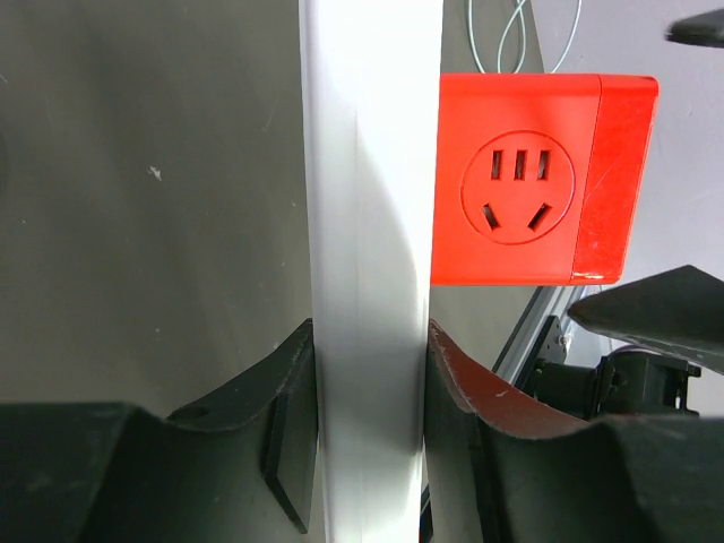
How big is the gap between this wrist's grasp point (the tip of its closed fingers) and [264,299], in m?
0.104

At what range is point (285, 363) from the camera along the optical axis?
0.104 metres

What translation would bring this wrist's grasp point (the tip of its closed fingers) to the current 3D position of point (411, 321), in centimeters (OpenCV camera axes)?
(1.0, -0.7, -4.0)

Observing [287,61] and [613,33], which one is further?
[613,33]

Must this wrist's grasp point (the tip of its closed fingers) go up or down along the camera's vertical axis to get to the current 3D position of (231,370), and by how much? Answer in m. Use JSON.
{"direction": "down", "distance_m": 0.030}

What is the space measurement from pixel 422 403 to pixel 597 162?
0.263 feet

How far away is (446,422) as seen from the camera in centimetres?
9.0

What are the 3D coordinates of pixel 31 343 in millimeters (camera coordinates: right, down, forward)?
(-123, 26, 160)

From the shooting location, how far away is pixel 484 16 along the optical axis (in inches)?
16.94

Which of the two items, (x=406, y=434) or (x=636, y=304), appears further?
(x=636, y=304)

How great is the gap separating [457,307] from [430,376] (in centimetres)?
28.7

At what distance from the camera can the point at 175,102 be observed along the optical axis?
7.85 inches

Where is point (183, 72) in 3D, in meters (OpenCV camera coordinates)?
(-0.085, -0.092, 0.202)

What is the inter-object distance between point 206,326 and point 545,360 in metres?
0.425

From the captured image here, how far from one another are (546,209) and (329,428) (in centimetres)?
8.5

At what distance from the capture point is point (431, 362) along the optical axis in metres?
0.112

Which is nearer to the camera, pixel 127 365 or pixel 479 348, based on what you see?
pixel 127 365

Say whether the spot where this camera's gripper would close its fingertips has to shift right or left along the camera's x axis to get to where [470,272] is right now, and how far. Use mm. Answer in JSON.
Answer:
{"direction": "right", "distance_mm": 29}

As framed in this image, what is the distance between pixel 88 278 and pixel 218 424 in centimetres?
14.1

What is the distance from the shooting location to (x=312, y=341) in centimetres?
12.1

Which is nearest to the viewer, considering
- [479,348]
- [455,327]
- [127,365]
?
[127,365]

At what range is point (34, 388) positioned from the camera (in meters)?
0.160

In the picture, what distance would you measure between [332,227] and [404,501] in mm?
83

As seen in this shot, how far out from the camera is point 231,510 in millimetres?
60

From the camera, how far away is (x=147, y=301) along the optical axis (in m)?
0.191

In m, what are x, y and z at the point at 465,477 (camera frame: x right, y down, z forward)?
(0.016, 0.033, 0.071)

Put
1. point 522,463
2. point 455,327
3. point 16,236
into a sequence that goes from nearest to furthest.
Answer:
1. point 522,463
2. point 16,236
3. point 455,327
